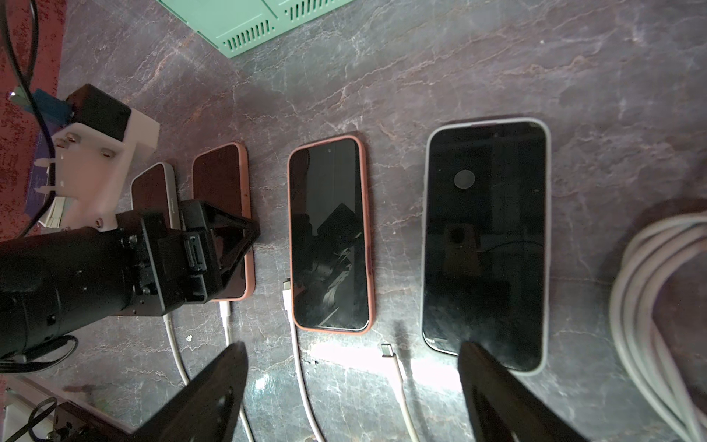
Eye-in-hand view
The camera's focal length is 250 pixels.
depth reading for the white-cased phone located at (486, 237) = 163 mm.
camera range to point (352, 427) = 197 mm.
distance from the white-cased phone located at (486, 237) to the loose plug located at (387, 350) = 98 mm.
